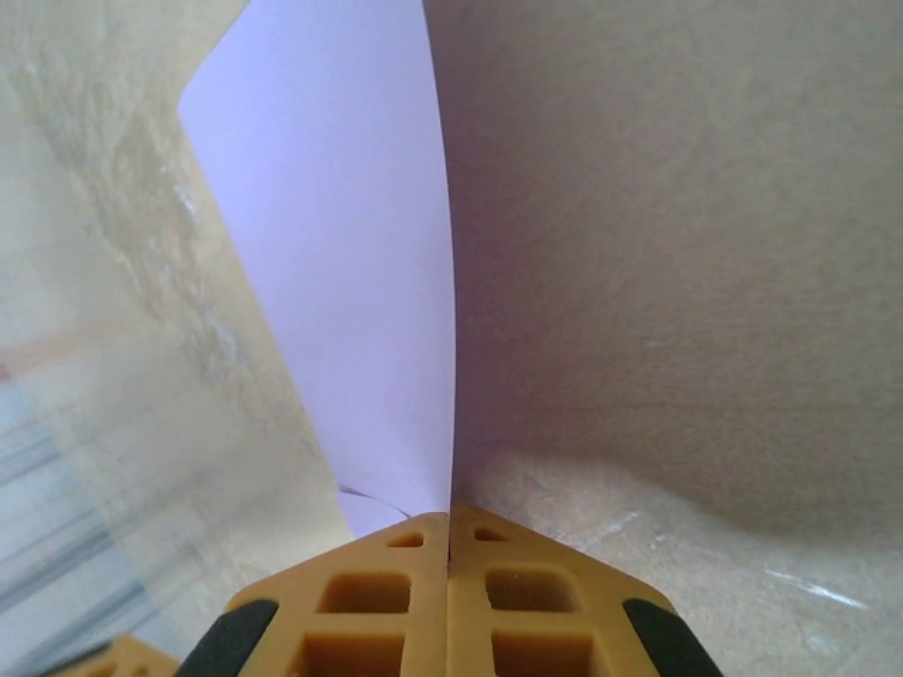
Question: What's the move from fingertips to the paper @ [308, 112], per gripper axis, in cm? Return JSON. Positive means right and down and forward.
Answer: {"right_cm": -2.8, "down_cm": -6.3, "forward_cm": 4.5}

